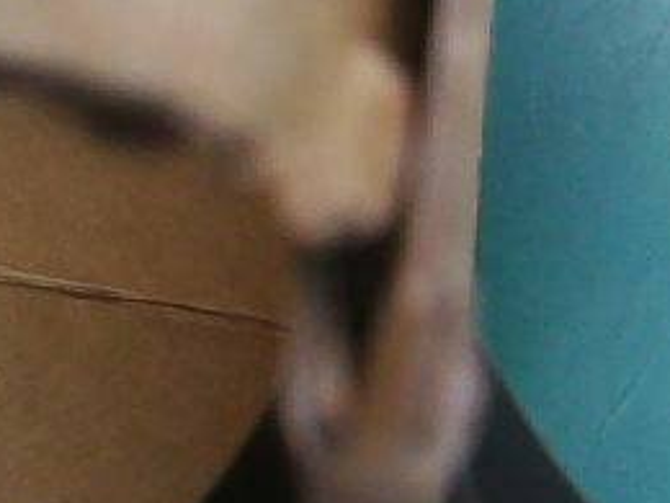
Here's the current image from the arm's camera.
The 3D distance between pixel column 563, row 119 and pixel column 575, row 220 comes to 21 mm.
The actual distance between pixel column 596, row 339 and pixel column 563, row 225 is close to 25 mm.
Pixel column 596, row 339 lies at roughly 272 mm from the camera.
Looking through the camera, pixel column 575, row 220 is about 268 mm away.
